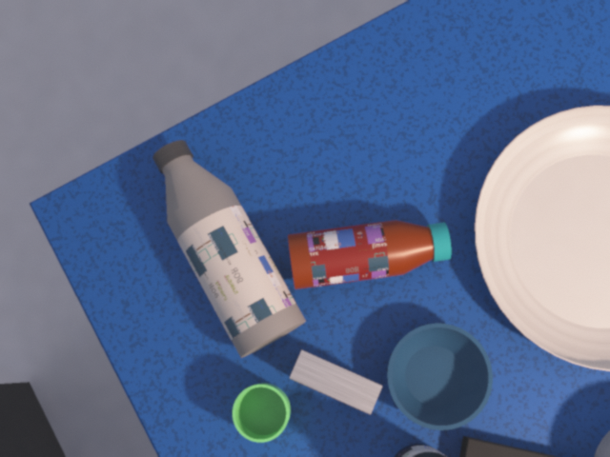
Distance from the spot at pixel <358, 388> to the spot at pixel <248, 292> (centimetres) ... 10.9
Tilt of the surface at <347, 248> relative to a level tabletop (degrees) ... 5
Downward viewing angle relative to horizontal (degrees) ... 80
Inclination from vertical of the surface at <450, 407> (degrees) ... 40
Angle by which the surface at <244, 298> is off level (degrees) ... 7
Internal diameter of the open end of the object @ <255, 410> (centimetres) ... 3.8
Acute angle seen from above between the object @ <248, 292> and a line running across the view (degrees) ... 61
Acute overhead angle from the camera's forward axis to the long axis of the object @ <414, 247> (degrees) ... 85
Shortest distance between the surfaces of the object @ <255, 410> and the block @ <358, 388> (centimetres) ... 1.2
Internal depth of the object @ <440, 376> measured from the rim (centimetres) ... 2.7
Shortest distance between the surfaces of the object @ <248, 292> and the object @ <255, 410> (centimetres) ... 2.3
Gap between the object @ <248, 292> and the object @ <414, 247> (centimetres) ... 0.5
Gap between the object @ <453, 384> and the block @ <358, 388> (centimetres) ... 0.6
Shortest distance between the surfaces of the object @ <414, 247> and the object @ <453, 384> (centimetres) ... 4.3
